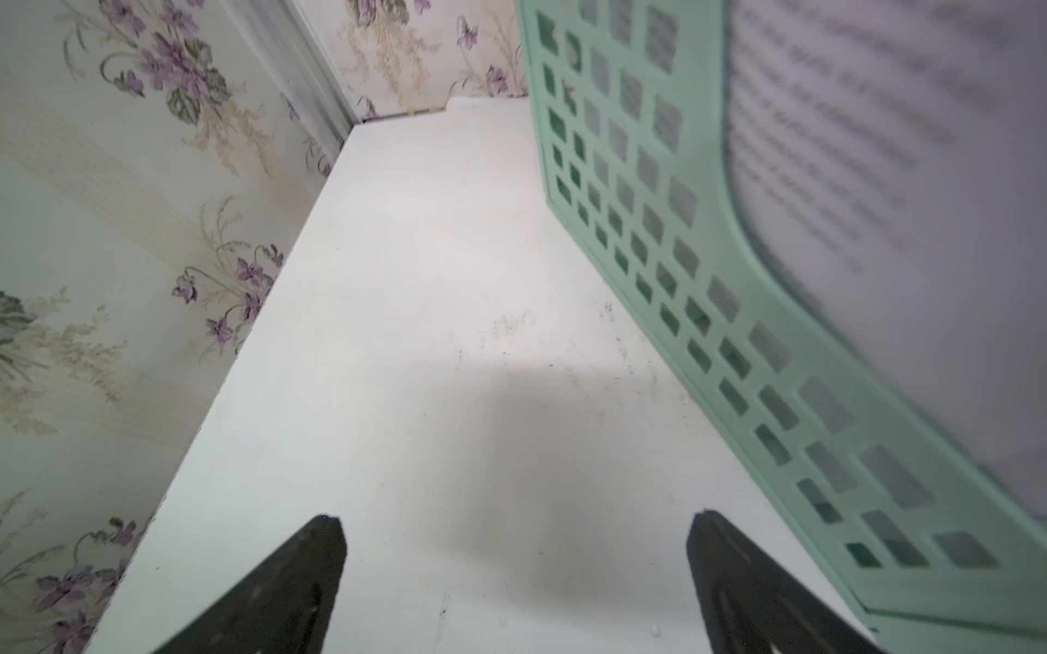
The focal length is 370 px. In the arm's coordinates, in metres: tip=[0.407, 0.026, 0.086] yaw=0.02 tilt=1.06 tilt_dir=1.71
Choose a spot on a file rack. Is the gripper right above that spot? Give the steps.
File rack: at (652, 237)
Where the gripper would land: (557, 548)
Gap right in the picture ≈ 0.055 m
Gap up in the picture ≈ 0.099 m
Picture right, in the arm's axes = (cos(yaw), sin(yaw)) = (cos(0.02), sin(0.02)) = (1.000, 0.020)
Picture up, in the arm's axes = (-sin(yaw), cos(yaw)) = (-0.020, 1.000)
Move = gap right × picture right + gap up × picture up = 0.055 × (1.000, 0.020) + 0.099 × (-0.020, 1.000) = (0.053, 0.100) m
Target = tip + move = (0.407, 0.026) + (0.053, 0.100) = (0.460, 0.126) m
Length of the move = √(0.053² + 0.100²) = 0.113 m
Lined up (within 0.02 m)? 0.113 ≥ 0.02, so no
